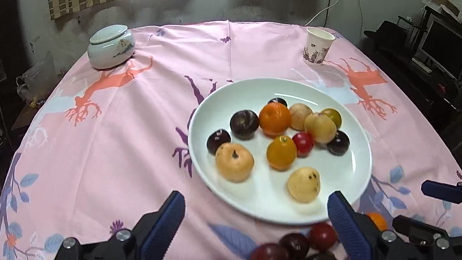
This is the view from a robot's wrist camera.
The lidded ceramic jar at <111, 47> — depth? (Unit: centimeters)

It's about 38.3 cm away.

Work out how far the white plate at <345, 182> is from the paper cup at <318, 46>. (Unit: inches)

My estimate is 13.0 in.

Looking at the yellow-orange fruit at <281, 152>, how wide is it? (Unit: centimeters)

Approximately 3.8 cm.

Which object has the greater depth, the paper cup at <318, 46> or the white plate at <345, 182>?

I'd go with the paper cup.

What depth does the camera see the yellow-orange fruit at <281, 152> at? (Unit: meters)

The camera is 0.254 m from the yellow-orange fruit at <281, 152>.

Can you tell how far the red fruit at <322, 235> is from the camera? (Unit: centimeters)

The red fruit at <322, 235> sits about 19.6 cm away.

